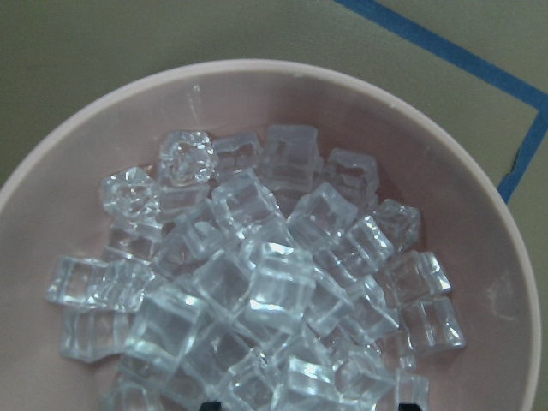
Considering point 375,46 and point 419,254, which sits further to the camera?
point 375,46

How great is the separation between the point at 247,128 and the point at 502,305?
4.96 inches

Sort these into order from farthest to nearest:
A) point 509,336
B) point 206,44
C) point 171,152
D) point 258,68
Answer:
point 206,44, point 171,152, point 509,336, point 258,68

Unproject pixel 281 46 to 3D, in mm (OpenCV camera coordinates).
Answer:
(3, -87, 217)

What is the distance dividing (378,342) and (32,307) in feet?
0.494

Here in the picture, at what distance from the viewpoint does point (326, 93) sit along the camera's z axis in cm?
13.5

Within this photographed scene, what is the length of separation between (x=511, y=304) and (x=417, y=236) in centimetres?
4.7

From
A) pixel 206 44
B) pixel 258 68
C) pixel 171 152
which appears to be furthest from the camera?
pixel 206 44

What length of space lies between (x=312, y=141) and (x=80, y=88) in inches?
5.33

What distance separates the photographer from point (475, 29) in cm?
22.0

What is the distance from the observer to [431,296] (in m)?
0.179

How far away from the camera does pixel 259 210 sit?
0.173 meters

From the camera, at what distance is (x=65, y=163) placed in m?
0.137

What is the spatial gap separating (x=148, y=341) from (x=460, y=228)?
0.130 metres

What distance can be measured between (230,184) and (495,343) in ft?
0.410

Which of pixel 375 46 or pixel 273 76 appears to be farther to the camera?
pixel 375 46

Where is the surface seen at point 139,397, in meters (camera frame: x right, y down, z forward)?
(-0.063, 0.090, 0.184)

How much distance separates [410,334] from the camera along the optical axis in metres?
0.182

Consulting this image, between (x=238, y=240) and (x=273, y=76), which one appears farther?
(x=238, y=240)

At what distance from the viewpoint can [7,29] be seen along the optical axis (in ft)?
0.698

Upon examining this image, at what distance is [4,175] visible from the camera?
22.0 centimetres

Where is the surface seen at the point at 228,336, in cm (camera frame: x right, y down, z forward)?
(-2.0, 5.8, 17.3)

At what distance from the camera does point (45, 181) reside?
13.6 centimetres
